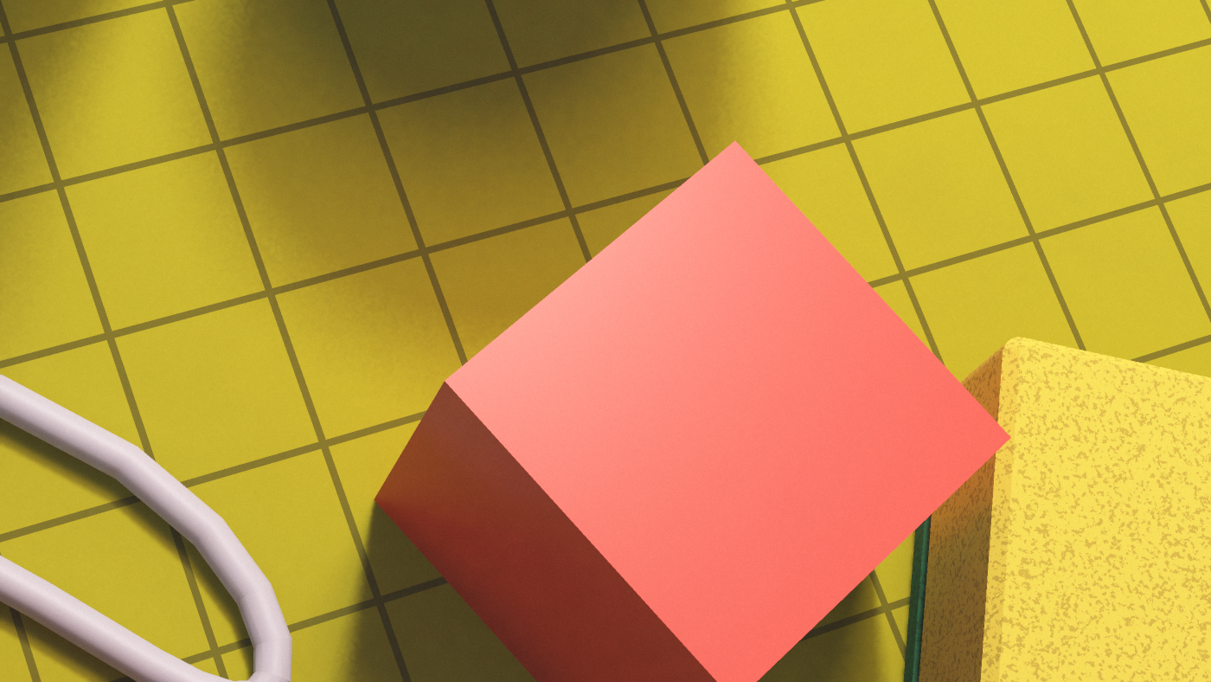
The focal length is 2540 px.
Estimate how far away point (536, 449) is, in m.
0.337
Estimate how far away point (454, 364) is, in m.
0.399
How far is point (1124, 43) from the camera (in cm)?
45.2
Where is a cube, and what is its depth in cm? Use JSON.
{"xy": [686, 447], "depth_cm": 34.2}
